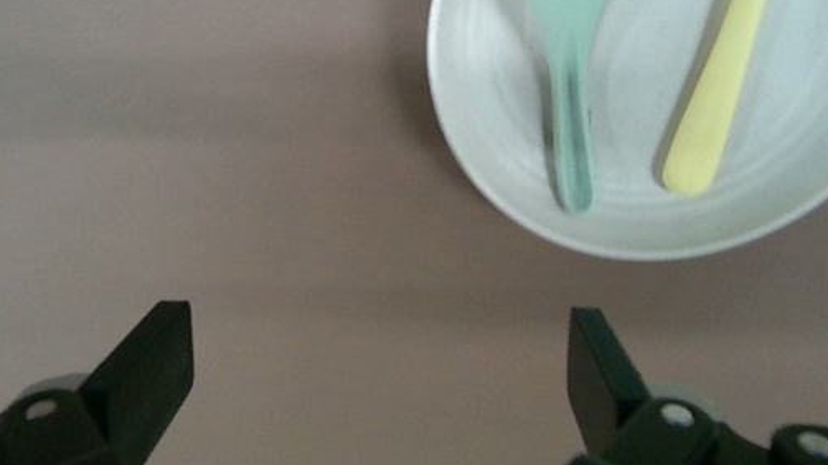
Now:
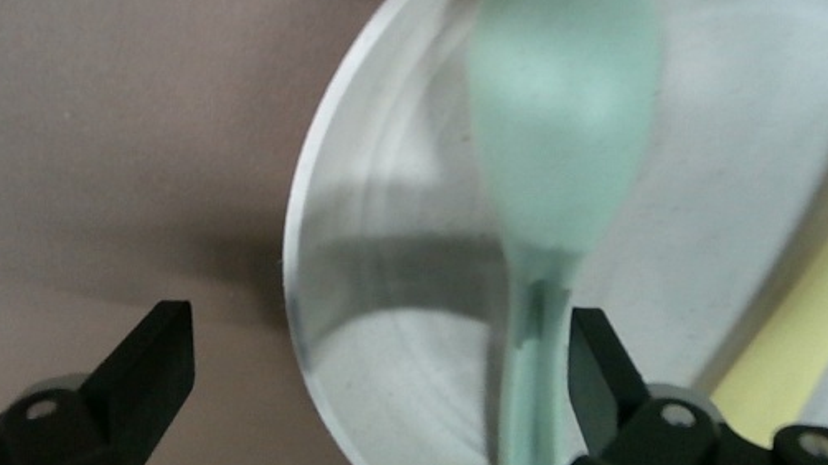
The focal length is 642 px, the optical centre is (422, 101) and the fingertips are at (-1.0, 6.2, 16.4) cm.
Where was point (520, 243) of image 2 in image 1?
[554, 34]
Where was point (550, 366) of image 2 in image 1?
[579, 118]
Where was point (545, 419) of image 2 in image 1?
[580, 150]
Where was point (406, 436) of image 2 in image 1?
[503, 171]
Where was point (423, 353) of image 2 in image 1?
[506, 123]
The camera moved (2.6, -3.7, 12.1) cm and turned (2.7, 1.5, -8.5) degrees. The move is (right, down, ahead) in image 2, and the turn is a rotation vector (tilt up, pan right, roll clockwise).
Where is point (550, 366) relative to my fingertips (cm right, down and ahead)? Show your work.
Same point in image 1: (579, 118)
Lens distortion: small
Corrected for the turn = (579, 118) rotated by (-2.7, -1.5, 8.5) degrees = (555, 170)
Disparity in y = 170 - 366 = -196 px
Pixels from centre = 170 - 101 = 69 px
Depth = (focal length * move down - pixels from centre * move ahead) / disparity = (642 * (-3.7) - 69 * 12.1) / (-196) = (-2375.4 - 834.9) / (-196) = -3210.3 / (-196) = 16.4 cm
Right of the camera = (x - centre x) * depth / focal length = (550 - 422) * 16.4 / 642 = 3.3 cm
Down from the camera = (y - centre y) * depth / focal length = (366 - 101) * 16.4 / 642 = 6.8 cm
From the fingertips = (right, down, depth) - fingertips = (3.3, 6.8, 16.4) - (-1.0, 6.2, 16.4) = (4.3, 0.6, 0.0) cm
Would the fingertips close on that exact spot? maybe
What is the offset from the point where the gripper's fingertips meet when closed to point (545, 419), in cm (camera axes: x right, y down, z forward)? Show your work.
Same point in image 1: (580, 150)
Lens distortion: small
Corrected for the turn = (580, 150) rotated by (-2.7, -1.5, 8.5) degrees = (552, 202)
Disparity in y = 202 - 419 = -217 px
Pixels from centre = 202 - 101 = 101 px
Depth = (focal length * move down - pixels from centre * move ahead) / disparity = (642 * (-3.7) - 101 * 12.1) / (-217) = (-2375.4 - 1222.1) / (-217) = -3597.5 / (-217) = 16.6 cm
Right of the camera = (x - centre x) * depth / focal length = (545 - 422) * 16.6 / 642 = 3.2 cm
Down from the camera = (y - centre y) * depth / focal length = (419 - 101) * 16.6 / 642 = 8.2 cm
From the fingertips = (right, down, depth) - fingertips = (3.2, 8.2, 16.6) - (-1.0, 6.2, 16.4) = (4.2, 2.0, 0.2) cm
Would the fingertips close on that exact spot? no
